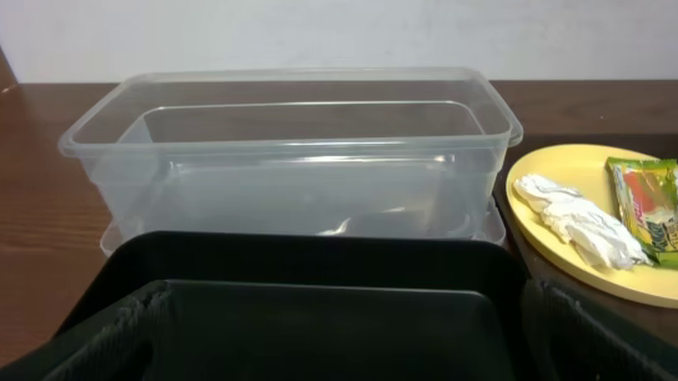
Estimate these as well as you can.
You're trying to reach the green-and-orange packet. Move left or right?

Right.

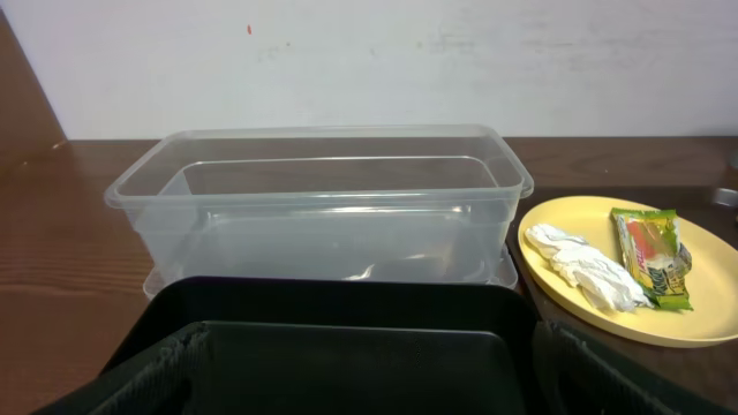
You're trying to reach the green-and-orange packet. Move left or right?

Right.

